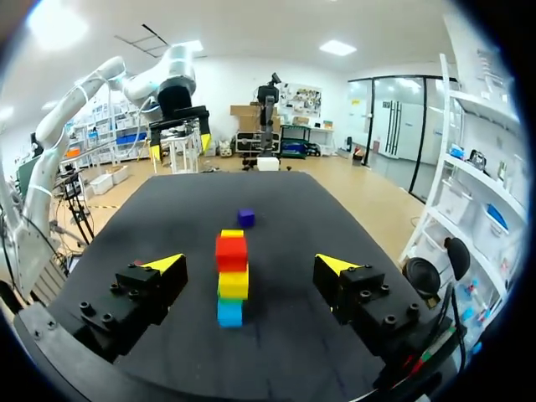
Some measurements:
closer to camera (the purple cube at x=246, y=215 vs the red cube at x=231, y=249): red cube
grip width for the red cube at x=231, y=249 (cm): 3
